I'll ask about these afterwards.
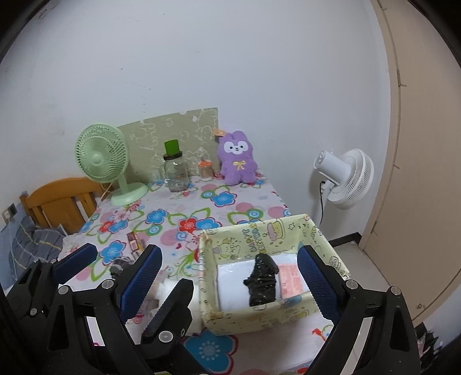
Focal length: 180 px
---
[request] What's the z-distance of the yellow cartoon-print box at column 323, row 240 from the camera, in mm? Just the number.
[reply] 241
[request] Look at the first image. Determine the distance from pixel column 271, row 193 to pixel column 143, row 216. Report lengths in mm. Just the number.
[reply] 418
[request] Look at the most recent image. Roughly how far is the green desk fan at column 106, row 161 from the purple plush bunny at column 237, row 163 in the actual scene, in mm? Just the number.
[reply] 454
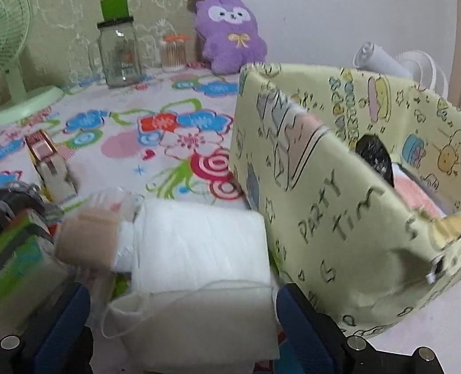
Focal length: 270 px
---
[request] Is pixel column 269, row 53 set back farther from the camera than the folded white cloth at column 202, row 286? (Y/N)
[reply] Y.
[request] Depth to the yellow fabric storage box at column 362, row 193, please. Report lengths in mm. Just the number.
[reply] 75
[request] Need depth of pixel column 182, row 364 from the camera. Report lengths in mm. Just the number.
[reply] 91
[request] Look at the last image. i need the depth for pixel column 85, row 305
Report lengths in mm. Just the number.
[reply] 88
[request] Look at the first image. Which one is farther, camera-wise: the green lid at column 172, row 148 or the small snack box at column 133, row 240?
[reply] green lid
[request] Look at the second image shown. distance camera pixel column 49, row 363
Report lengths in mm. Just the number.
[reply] 55
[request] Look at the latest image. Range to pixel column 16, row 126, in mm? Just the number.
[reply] 369
